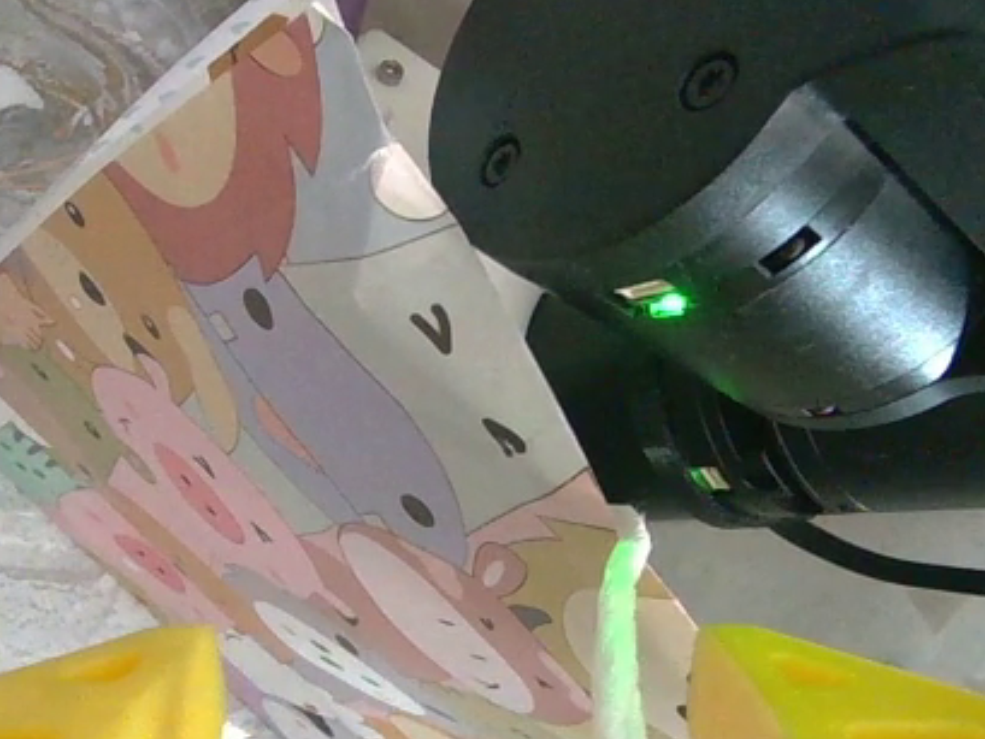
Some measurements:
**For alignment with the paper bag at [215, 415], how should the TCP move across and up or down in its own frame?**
Left by 4.6 cm, down by 2.3 cm

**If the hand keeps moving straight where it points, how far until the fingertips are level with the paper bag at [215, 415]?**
8.7 cm

